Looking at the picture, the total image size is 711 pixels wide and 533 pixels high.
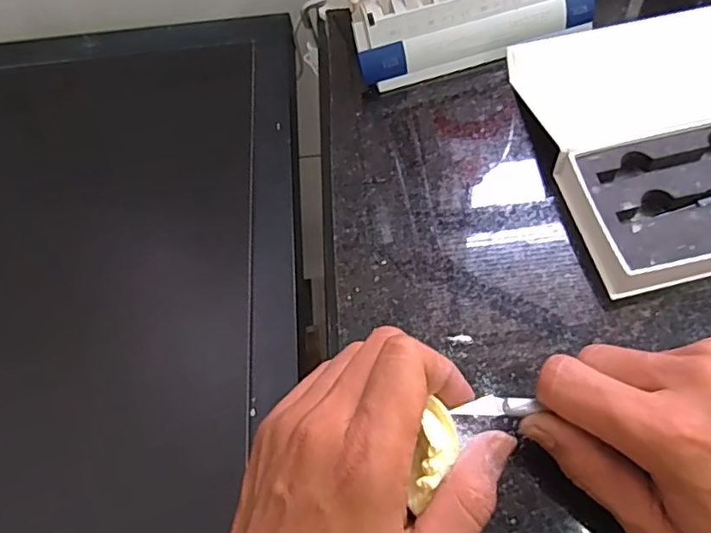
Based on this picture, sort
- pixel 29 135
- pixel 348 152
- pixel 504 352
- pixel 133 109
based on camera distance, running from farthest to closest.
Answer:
pixel 133 109, pixel 29 135, pixel 348 152, pixel 504 352

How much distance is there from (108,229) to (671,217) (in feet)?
2.294

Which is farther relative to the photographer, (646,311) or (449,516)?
(646,311)

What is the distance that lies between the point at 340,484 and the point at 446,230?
0.169 metres

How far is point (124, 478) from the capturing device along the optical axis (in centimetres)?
79.2

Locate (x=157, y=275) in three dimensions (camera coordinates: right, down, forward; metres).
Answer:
(-0.274, 0.010, 0.852)

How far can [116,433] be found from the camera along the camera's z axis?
795mm

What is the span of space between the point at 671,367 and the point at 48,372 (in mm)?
711

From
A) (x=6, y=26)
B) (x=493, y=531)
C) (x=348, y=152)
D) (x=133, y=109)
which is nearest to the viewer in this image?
(x=493, y=531)

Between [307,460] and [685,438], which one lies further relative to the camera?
[307,460]

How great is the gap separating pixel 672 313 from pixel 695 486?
0.394ft

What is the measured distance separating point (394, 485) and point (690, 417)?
11.4 centimetres

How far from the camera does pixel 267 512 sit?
251 millimetres

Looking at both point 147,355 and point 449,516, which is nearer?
point 449,516

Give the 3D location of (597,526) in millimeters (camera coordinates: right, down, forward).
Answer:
(111, 117, 273)

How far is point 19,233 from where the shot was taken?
71.8 centimetres

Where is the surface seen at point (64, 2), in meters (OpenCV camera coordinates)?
(-0.310, -0.285, 0.632)

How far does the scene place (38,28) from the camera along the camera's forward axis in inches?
24.98

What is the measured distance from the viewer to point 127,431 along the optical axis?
0.804 meters

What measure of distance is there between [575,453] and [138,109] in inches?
29.28

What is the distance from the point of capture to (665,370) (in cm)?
23.8

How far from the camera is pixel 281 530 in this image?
24.4 cm

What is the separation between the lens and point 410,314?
33.1 cm
